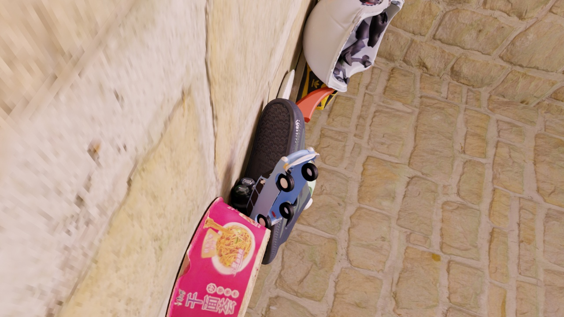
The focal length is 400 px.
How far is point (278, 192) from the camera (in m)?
0.505
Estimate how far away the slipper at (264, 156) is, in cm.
66.1
